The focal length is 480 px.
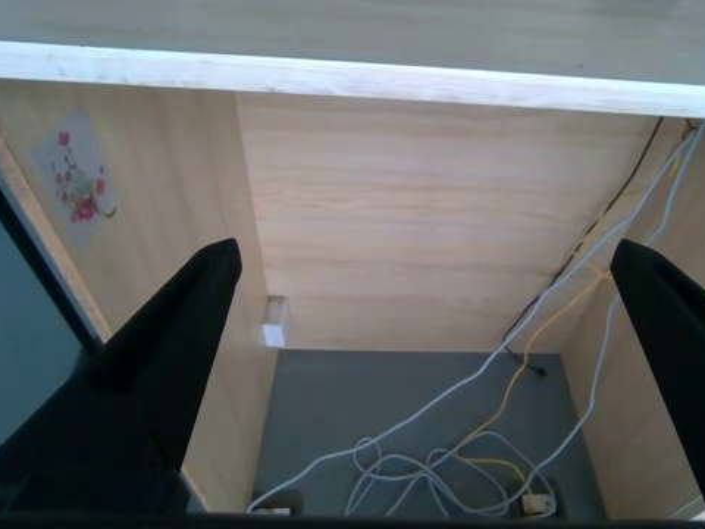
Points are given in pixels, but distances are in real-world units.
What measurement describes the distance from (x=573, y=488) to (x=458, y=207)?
2.247 feet

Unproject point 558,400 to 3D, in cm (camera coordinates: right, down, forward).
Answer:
(51.6, 34.0, 118.0)

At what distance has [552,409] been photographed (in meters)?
1.167

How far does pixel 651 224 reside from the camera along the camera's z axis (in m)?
0.875

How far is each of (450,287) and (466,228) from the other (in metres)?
0.179

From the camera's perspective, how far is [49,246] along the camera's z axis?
33.3 centimetres

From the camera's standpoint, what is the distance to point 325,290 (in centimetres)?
112.5

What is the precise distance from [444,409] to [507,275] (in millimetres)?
364

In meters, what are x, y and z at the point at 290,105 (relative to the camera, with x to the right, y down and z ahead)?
(-0.098, -0.256, 0.810)

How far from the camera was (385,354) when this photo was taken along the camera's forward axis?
1279 millimetres

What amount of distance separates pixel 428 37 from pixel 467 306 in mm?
960

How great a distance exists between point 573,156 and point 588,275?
1.052 feet

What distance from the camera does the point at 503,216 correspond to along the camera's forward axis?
95.8 centimetres

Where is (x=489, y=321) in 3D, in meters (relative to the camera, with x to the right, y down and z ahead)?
(0.343, 0.142, 1.193)

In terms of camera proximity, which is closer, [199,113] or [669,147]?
[199,113]

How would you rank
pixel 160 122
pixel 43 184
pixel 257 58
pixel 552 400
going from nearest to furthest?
pixel 257 58 < pixel 43 184 < pixel 160 122 < pixel 552 400

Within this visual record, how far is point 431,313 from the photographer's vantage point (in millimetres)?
1179

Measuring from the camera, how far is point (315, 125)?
83.3 centimetres

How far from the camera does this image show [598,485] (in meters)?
1.055

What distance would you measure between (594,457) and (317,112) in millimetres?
959

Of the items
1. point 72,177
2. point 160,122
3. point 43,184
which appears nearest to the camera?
point 43,184

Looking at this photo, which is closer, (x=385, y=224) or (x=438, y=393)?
(x=385, y=224)
